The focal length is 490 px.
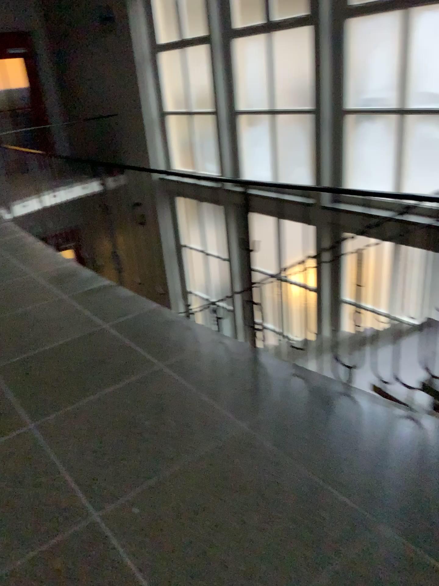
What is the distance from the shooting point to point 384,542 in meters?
1.51

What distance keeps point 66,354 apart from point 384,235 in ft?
5.94

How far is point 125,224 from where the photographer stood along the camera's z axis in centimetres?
335

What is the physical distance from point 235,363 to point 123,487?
91 cm

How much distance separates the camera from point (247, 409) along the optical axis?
2.16 metres

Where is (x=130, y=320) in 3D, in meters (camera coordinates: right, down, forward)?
(-0.56, 0.21, 3.08)

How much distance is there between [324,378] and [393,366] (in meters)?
0.47

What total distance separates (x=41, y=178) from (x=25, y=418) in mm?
2573

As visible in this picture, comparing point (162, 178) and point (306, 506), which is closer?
point (306, 506)

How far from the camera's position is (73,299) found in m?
3.44

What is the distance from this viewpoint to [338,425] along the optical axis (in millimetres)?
2006

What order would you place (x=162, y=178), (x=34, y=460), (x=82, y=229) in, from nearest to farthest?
1. (x=34, y=460)
2. (x=162, y=178)
3. (x=82, y=229)

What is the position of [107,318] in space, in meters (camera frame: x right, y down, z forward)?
(-0.71, 0.20, 3.13)

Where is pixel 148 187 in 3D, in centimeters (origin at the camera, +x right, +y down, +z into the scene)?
(-42, -60, 296)

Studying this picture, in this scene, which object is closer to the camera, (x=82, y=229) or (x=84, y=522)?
(x=84, y=522)

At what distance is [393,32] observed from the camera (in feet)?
13.5

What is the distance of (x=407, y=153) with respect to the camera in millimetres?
4371

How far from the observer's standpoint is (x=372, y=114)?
445cm

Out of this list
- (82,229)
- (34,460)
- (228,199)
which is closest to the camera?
(34,460)

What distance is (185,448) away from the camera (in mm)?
1960

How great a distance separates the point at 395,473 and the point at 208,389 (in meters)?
0.92

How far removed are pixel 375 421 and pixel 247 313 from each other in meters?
0.87

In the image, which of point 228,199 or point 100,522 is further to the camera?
point 228,199
